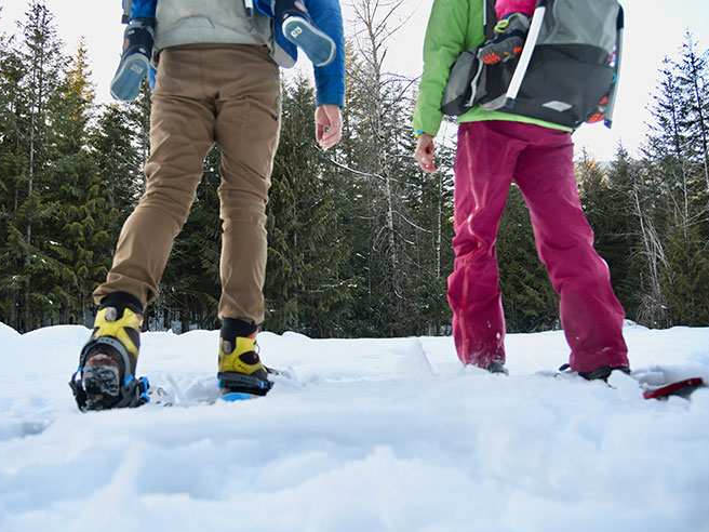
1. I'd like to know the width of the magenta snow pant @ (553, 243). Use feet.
1.5 feet
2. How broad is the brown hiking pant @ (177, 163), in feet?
1.2 feet
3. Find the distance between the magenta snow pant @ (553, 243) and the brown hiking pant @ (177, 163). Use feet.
3.8 feet
